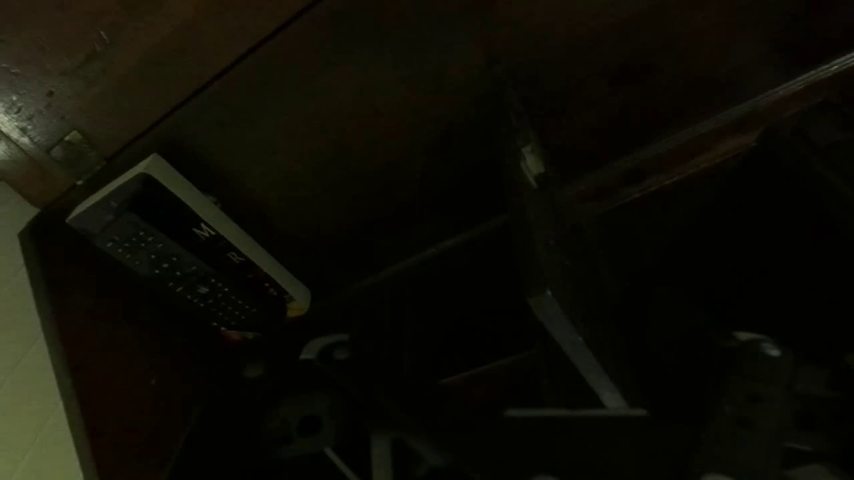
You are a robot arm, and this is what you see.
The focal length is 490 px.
Looking at this picture, how long is the black remote at column 181, row 267? Use cm. Leave out the unit.
18.3
For this image, determine the depth of the black remote at column 181, row 267. Use cm. Leave out the unit.
41.4
Does a 10 cm opening suffice to grasp the black remote at column 181, row 267 across its width? Answer yes or no.
Yes
